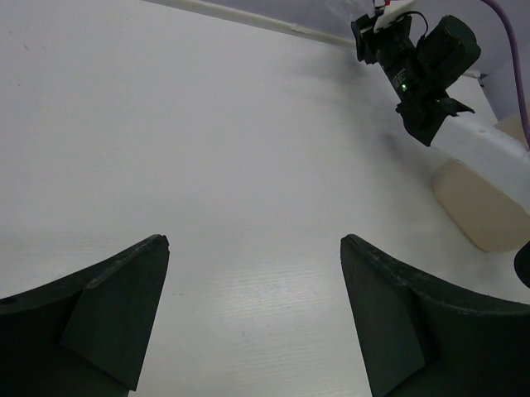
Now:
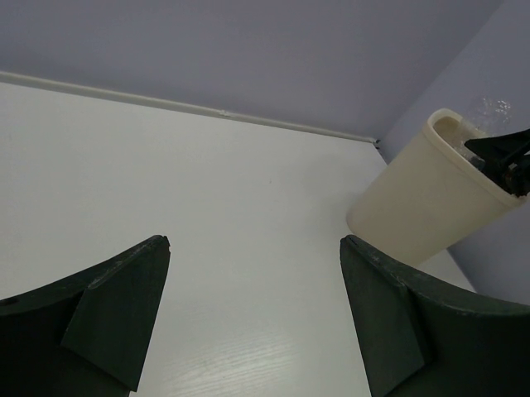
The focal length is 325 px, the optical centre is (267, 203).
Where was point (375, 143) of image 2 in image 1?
[480, 79]
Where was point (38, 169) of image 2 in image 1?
[75, 88]
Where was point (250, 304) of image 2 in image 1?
[301, 271]
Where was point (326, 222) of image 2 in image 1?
[404, 179]
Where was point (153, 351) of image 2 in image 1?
[188, 314]
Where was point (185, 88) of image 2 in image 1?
out of view
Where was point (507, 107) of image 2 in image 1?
out of view
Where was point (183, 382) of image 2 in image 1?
[218, 352]
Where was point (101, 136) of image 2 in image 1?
[148, 50]
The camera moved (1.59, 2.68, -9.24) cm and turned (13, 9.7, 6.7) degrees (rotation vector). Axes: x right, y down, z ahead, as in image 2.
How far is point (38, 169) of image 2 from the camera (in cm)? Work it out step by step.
In image 1: (75, 88)
Lens distortion: small
With the camera's turn undone = (75, 88) rotated by (-13, -9.7, -6.7) degrees = (-5, 185)
Shift in x = -5 - 38 = -43 px
Pixels from centre = -5 - 267 = -272 px
Depth = (focal length * move right - pixels from centre * move ahead) / shift = (325 * 1.59 - (-272) * (-9.24)) / (-43) = (516.75 - 2513.28) / (-43) = -1996.53 / (-43) = 46.4 cm
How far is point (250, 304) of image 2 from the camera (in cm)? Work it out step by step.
In image 1: (301, 271)
Lens distortion: small
With the camera's turn undone = (301, 271) rotated by (-13, -9.7, -6.7) degrees = (259, 351)
Shift in y = 351 - 304 = 47 px
Pixels from centre = 351 - 203 = 148 px
Depth = (focal length * move down - pixels from centre * move ahead) / shift = (325 * 2.68 - 148 * (-9.24)) / 47 = (871 - (-1367.52)) / 47 = 2238.52 / 47 = 47.6 cm
